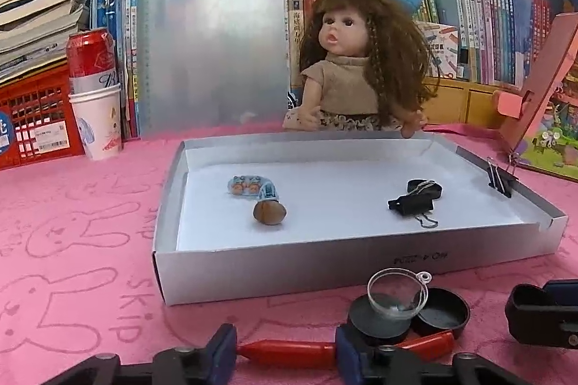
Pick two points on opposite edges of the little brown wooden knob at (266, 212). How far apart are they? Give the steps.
Actual span ≈ 2.5 cm
Edges: (252, 212), (286, 212)
Span in the image = 286 - 252 = 34 px
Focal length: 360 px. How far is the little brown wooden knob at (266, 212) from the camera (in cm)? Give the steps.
Depth = focal length * actual span / span in the image = 360 * 2.5 / 34 = 26.5 cm
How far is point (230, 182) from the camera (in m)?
0.318
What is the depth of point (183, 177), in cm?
33.1
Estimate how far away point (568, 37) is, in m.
0.310
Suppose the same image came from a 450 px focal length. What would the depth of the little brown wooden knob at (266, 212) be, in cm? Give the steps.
Depth = focal length * actual span / span in the image = 450 * 2.5 / 34 = 33.1 cm
